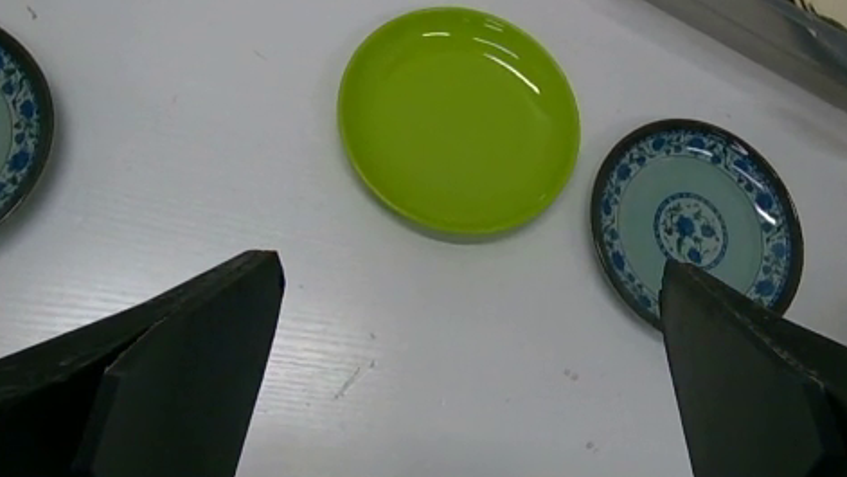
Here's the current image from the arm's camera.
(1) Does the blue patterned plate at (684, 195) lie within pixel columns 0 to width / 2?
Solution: No
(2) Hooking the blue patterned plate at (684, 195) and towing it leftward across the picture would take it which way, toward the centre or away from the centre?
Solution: Toward the centre
